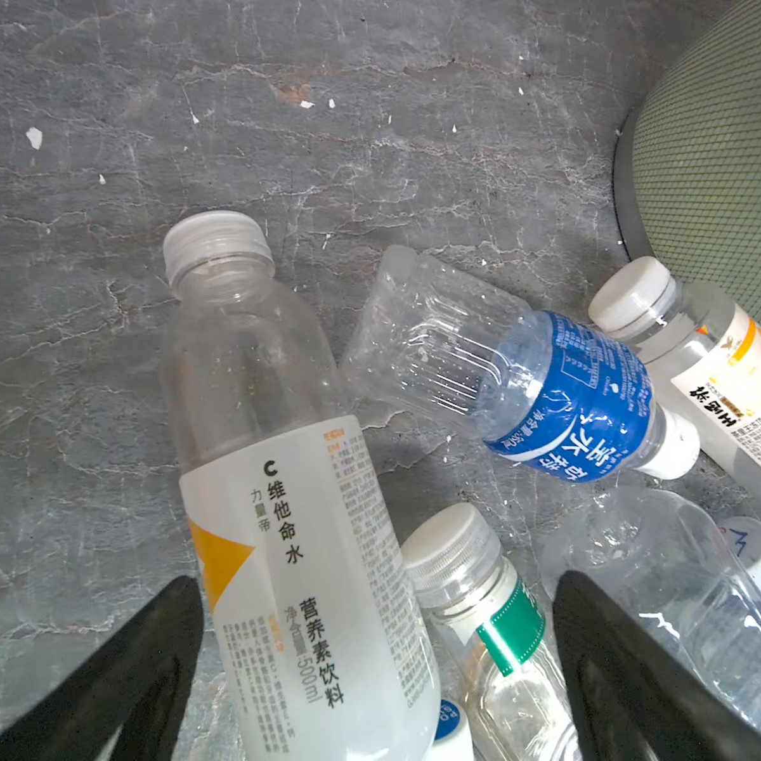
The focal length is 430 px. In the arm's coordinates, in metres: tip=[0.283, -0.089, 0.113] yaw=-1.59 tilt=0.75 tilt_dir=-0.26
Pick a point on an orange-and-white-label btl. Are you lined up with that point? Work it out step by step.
Orange-and-white-label btl: pixel (760, 407)
Going straight down, the gripper lands at: (352, 574)
Gap right in the picture ~ 0.192 m
Gap up in the picture ~ 0.054 m
Picture right, in the arm's axes = (cos(yaw), sin(yaw)) = (cos(-1.59), sin(-1.59)) = (-0.019, -1.000)
Picture up, in the arm's axes = (-sin(yaw), cos(yaw)) = (1.000, -0.019)
Move = gap right * picture right + gap up * picture up = 0.192 * (-0.019, -1.000) + 0.054 * (1.000, -0.019) = (0.050, -0.193) m
Target = tip + move = (0.283, -0.089) + (0.050, -0.193) = (0.333, -0.282) m
Length of the move = sqrt(0.050**2 + (-0.193)**2) = 0.199 m
Lined up (within 0.02 m)? 0.199 >= 0.02, so no
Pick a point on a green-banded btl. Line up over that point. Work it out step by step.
Green-banded btl: pixel (490, 607)
Going straight down, the gripper lands at: (352, 574)
Gap right in the picture ~ 0.055 m
Gap up in the picture ~ -0.017 m
Picture right, in the arm's axes = (cos(yaw), sin(yaw)) = (cos(-1.59), sin(-1.59)) = (-0.019, -1.000)
Picture up, in the arm's axes = (-sin(yaw), cos(yaw)) = (1.000, -0.019)
Move = gap right * picture right + gap up * picture up = 0.055 * (-0.019, -1.000) + (-0.017) * (1.000, -0.019) = (-0.018, -0.055) m
Target = tip + move = (0.283, -0.089) + (-0.018, -0.055) = (0.265, -0.144) m
Length of the move = sqrt((-0.018)**2 + (-0.055)**2) = 0.058 m
Lined up before the move (within 0.02 m)? 0.058 >= 0.02, so no
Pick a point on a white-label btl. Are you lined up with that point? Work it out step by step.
White-label btl: pixel (300, 559)
Going straight down, the gripper lands at: (352, 574)
Gap right in the picture ~ -0.016 m
Gap up in the picture ~ 0.005 m
Picture right, in the arm's axes = (cos(yaw), sin(yaw)) = (cos(-1.59), sin(-1.59)) = (-0.019, -1.000)
Picture up, in the arm's axes = (-sin(yaw), cos(yaw)) = (1.000, -0.019)
Move = gap right * picture right + gap up * picture up = -0.016 * (-0.019, -1.000) + 0.005 * (1.000, -0.019) = (0.005, 0.016) m
Target = tip + move = (0.283, -0.089) + (0.005, 0.016) = (0.288, -0.073) m
Length of the move = sqrt(0.005**2 + 0.016**2) = 0.017 m
Lined up (within 0.02 m)? 0.017 < 0.02, so yes
